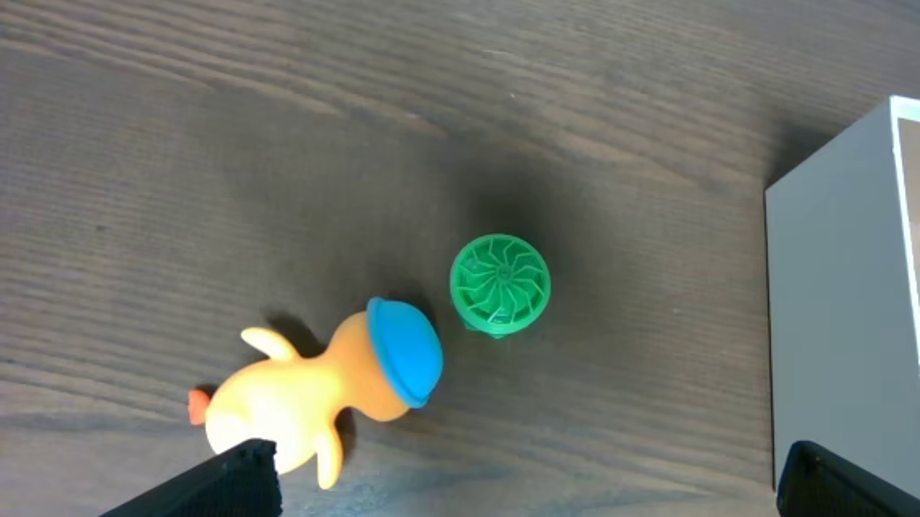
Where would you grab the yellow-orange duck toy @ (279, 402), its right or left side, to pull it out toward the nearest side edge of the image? left
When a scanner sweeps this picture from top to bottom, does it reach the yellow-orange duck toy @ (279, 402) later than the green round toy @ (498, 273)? yes
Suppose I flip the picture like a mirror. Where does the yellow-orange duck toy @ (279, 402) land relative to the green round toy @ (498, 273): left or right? right
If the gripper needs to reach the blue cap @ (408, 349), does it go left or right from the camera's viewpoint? left
